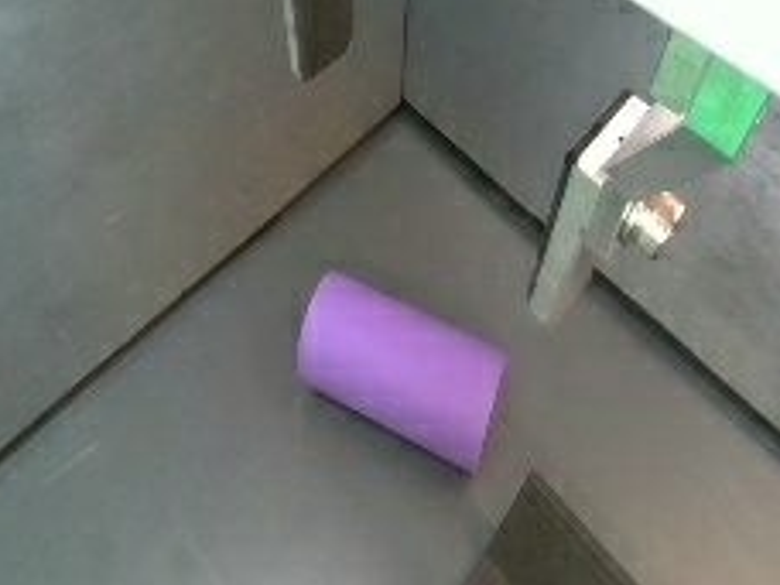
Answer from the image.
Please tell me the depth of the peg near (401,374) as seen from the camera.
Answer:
Around 26.4 cm.
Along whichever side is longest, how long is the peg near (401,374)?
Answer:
Around 9.8 cm long.
